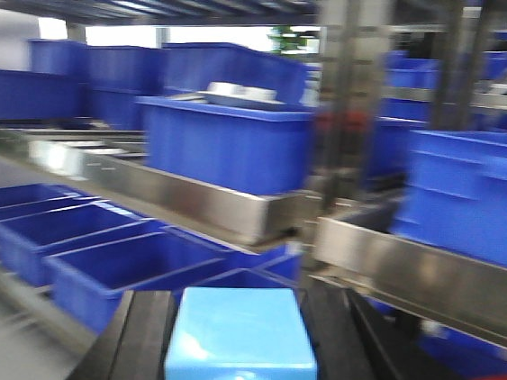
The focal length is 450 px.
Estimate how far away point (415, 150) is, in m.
0.642
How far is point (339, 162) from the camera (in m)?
0.783
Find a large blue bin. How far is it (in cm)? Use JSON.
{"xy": [130, 265], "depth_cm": 179.8}
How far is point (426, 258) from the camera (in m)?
0.622
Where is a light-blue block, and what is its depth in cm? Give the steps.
Position in the image: (241, 365)
Opposite edges: (166, 359), (314, 359)
Span in pixels = 314 - 166 = 148 px
Actual span ≈ 3.0 cm
Distance = focal length · actual span / span in pixels = 450 · 3.0 / 148 = 9.1 cm
